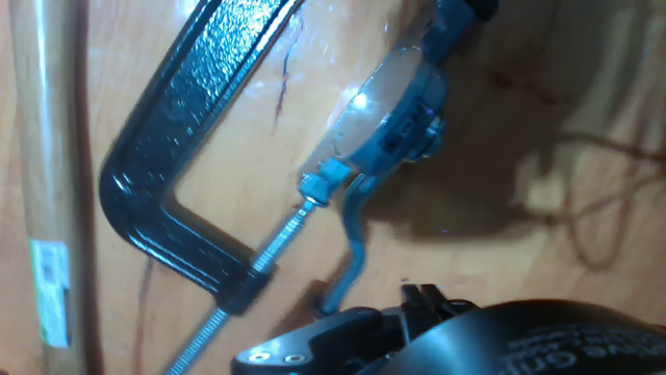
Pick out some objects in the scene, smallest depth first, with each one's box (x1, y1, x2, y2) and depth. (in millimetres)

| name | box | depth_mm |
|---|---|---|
| black metal C-clamp | [100, 0, 497, 374] | 226 |
| wooden handle | [10, 0, 85, 375] | 267 |

